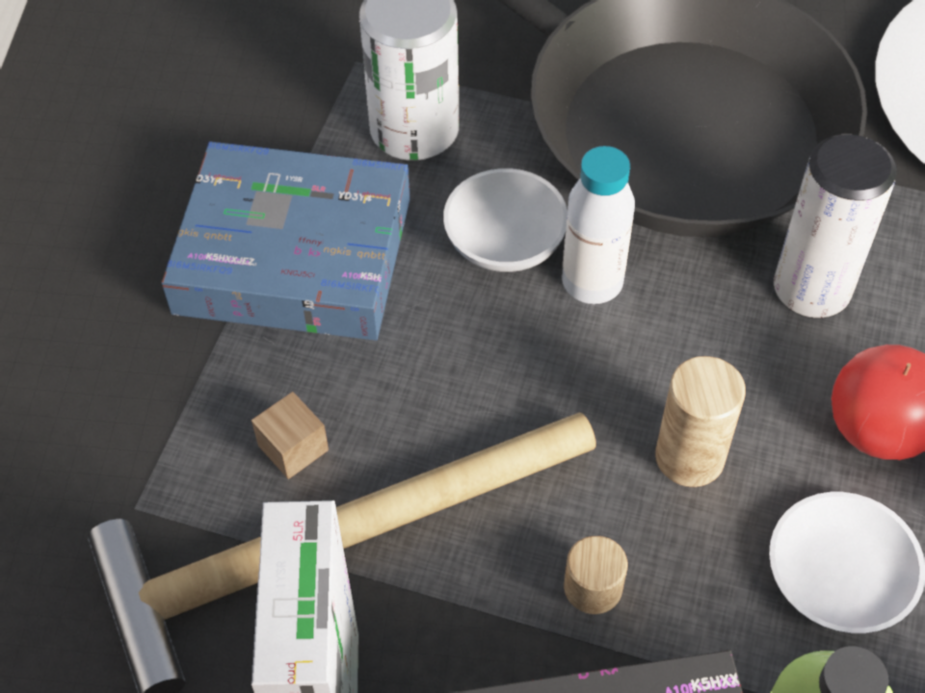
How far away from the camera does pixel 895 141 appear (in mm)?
1063

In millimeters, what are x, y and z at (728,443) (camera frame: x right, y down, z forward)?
(163, 59, 876)

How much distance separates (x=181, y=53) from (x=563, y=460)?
18.36 inches

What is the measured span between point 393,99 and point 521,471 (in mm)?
285

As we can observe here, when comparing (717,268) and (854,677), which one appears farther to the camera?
(717,268)

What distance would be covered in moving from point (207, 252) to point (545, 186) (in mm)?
240

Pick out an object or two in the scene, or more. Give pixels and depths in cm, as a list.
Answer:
- can (833, 224): 88.8 cm
- pan (694, 102): 108.0 cm

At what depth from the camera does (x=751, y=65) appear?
110.0 centimetres

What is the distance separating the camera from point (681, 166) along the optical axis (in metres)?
1.045

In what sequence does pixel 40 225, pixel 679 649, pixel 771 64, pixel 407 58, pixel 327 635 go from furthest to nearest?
1. pixel 771 64
2. pixel 40 225
3. pixel 407 58
4. pixel 679 649
5. pixel 327 635

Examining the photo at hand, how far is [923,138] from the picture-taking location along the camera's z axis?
3.430 feet

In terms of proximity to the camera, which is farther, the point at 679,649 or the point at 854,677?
the point at 679,649

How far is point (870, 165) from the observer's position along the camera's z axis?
875 millimetres

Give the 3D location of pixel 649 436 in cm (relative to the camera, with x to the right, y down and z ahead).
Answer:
(12.1, 5.8, 92.6)

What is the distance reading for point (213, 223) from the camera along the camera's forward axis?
976 mm

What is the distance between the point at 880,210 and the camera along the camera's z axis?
2.904 feet

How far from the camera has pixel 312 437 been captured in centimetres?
89.6

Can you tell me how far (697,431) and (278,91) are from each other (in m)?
0.448
